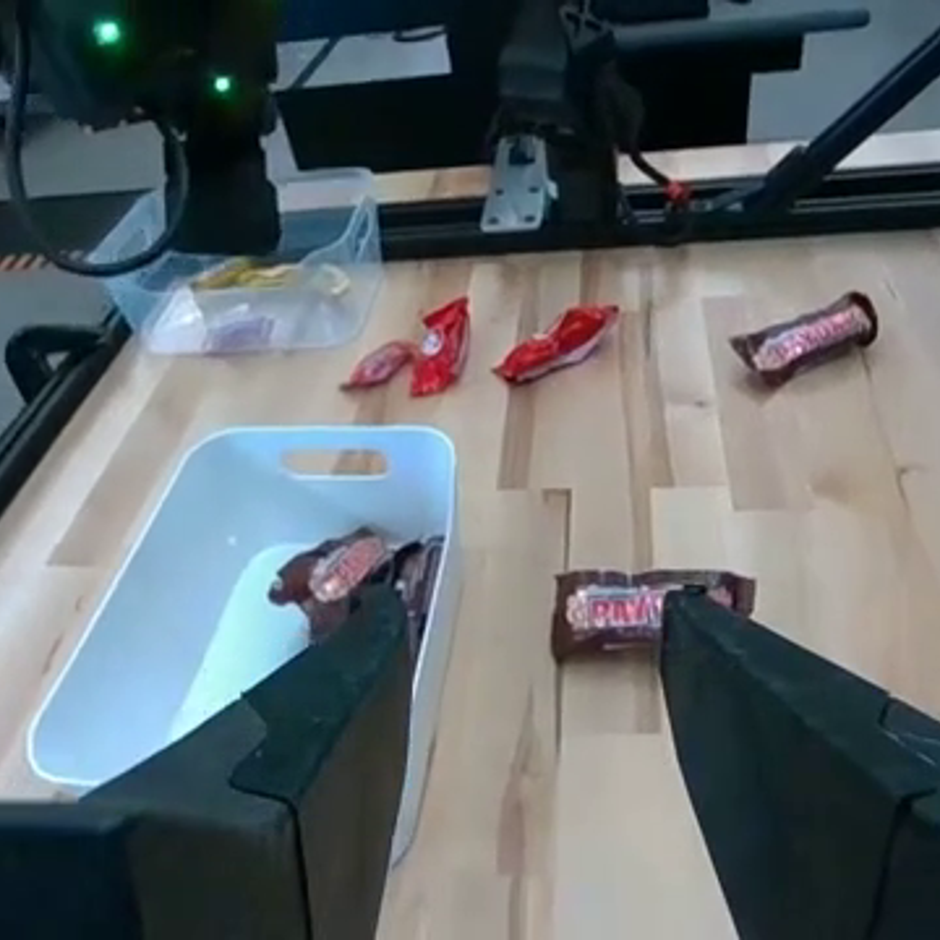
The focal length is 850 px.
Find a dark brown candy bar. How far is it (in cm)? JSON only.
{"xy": [805, 340], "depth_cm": 52.4}
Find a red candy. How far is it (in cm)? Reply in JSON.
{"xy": [567, 343], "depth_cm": 56.5}
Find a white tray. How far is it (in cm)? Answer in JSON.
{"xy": [189, 635], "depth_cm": 41.4}
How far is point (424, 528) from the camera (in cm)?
44.3
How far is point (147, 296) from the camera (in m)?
0.614
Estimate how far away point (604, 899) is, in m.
0.318
